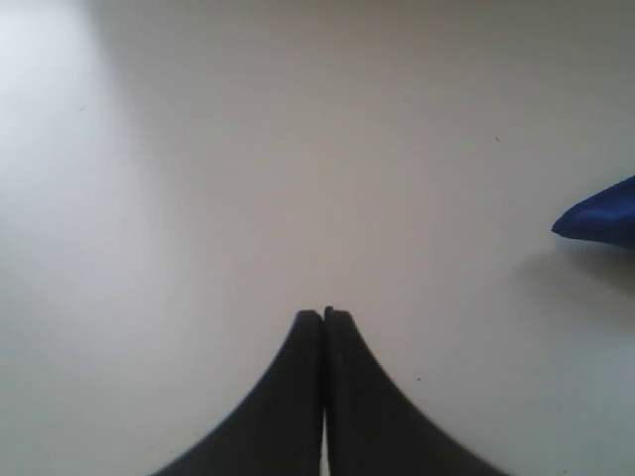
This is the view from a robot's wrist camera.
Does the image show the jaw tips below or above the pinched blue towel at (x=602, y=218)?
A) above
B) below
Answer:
B) below
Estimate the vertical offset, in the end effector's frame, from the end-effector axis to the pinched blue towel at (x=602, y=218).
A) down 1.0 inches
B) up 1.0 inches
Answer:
A) down 1.0 inches
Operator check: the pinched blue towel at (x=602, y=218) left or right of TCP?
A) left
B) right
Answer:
B) right
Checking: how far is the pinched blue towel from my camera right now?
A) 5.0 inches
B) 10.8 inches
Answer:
B) 10.8 inches
